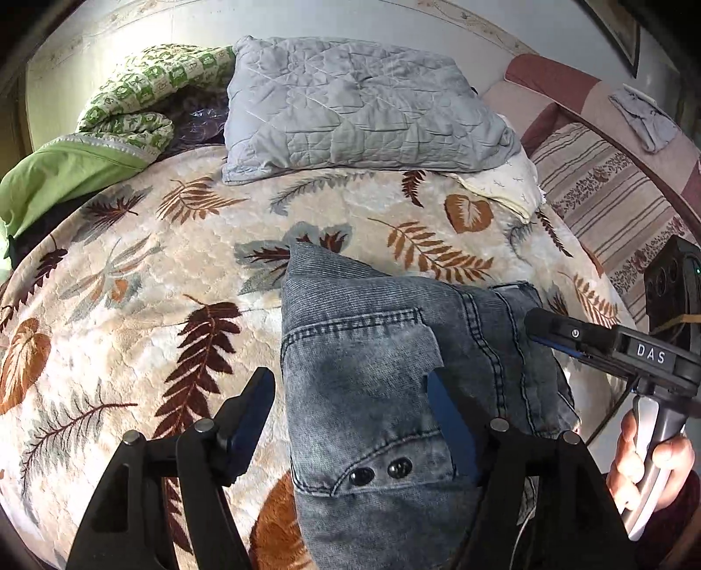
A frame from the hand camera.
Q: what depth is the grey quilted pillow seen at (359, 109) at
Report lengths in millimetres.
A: Close to 387 mm.
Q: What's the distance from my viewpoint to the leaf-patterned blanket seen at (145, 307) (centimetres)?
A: 21.5 cm.
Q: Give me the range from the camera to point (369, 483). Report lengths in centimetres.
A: That's 12.9 cm.
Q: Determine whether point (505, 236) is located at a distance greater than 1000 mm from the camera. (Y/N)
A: N
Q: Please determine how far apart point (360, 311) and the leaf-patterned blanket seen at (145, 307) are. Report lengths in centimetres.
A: That's roughly 21.7 cm.
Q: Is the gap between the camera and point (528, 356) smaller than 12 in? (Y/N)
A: Y
